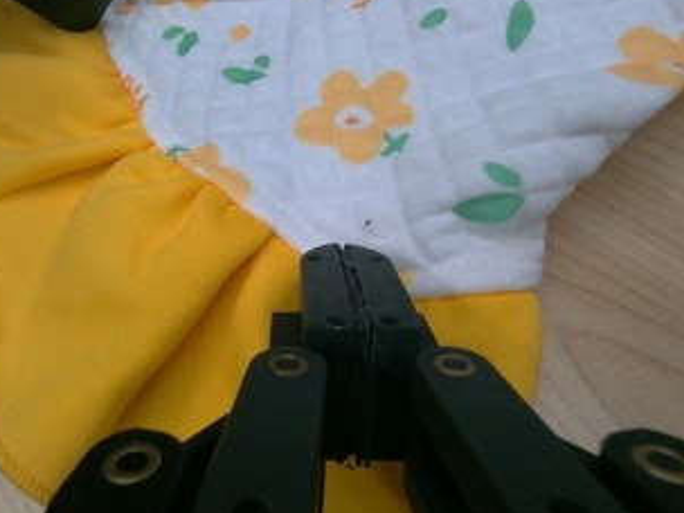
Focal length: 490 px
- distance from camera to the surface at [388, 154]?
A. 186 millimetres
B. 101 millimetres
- B. 101 millimetres
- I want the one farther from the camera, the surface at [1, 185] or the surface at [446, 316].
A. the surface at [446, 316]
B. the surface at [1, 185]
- B. the surface at [1, 185]
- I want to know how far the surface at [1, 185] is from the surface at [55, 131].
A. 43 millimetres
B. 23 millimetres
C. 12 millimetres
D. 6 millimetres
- B. 23 millimetres
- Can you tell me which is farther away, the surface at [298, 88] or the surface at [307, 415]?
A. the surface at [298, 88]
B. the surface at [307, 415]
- A. the surface at [298, 88]
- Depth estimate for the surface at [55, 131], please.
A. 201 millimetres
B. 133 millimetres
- B. 133 millimetres
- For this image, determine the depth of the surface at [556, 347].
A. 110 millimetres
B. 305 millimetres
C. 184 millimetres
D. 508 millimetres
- A. 110 millimetres
